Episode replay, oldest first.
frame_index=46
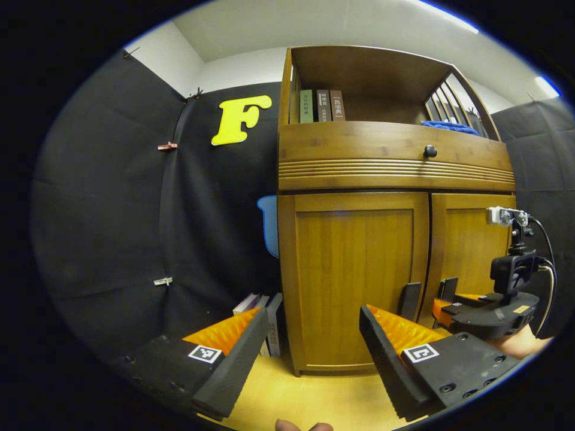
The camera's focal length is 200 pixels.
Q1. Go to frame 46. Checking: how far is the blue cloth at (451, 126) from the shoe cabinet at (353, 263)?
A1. 50.2 centimeters

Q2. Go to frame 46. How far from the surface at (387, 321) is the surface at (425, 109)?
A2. 103.1 centimeters

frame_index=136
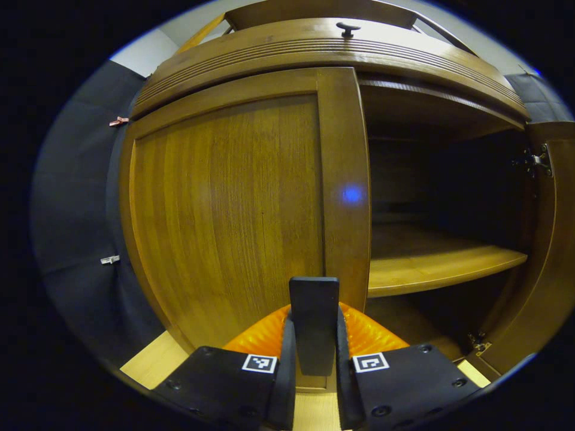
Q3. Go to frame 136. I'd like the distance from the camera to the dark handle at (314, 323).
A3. 10.6 centimeters

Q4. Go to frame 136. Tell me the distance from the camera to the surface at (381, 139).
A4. 40.6 centimeters

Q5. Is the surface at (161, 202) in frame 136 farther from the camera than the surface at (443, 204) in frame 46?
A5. no

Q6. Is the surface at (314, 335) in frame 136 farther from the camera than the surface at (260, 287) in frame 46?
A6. no

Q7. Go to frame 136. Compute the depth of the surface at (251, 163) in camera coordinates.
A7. 14.7 centimeters

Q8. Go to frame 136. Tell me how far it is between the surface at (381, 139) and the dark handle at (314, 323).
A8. 47.6 centimeters

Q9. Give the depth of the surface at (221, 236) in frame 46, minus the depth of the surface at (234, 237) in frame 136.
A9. 67.6 centimeters

